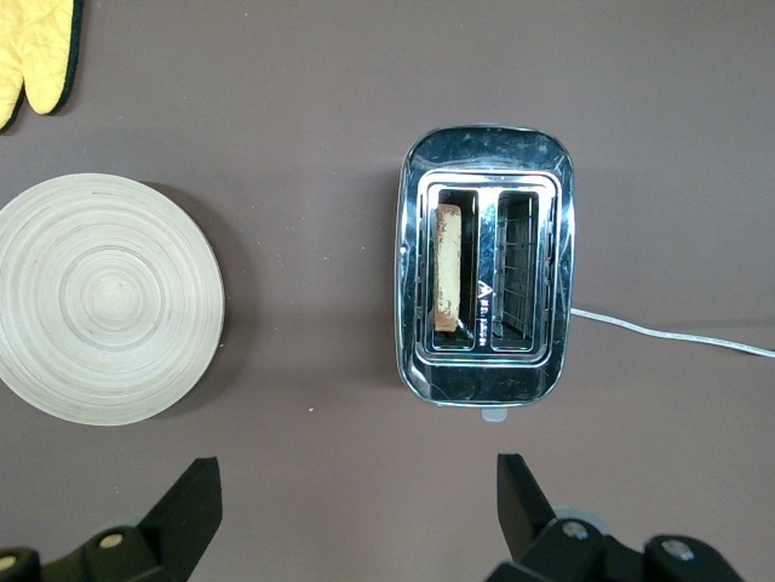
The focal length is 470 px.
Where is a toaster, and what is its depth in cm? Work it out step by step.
Position in the image: (488, 280)
Edges: (480, 406), (489, 125)
Apparent size = sqrt((489 - 480)^2 + (406 - 125)^2) = 281 px
Real size ≈ 24.6 cm
Distance = focal length * real size / apparent size = 470 * 24.6 / 281 = 41.1 cm
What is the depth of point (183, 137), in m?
0.58
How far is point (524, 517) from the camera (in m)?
0.12
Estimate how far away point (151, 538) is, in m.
0.11
